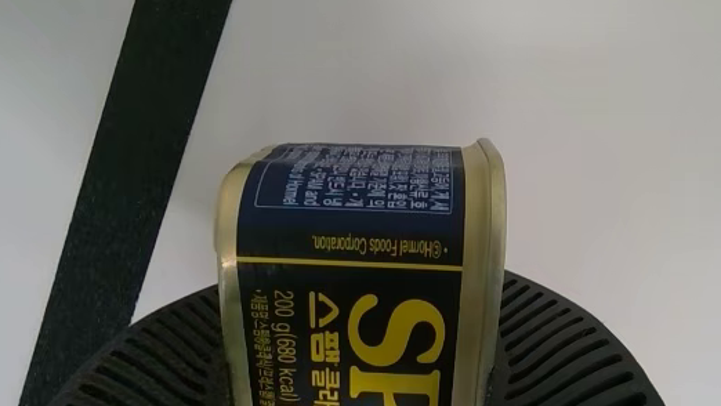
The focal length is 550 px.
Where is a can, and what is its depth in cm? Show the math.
Position in the image: (359, 250)
Endpoints: (227, 357), (492, 357)
Apparent size = 492 - 227 = 265 px
Real size: about 4.5 cm
Depth = focal length * real size / apparent size = 550 * 4.5 / 265 = 9.3 cm
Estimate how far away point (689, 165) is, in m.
0.217
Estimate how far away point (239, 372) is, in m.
0.094
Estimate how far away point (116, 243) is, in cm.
17.0
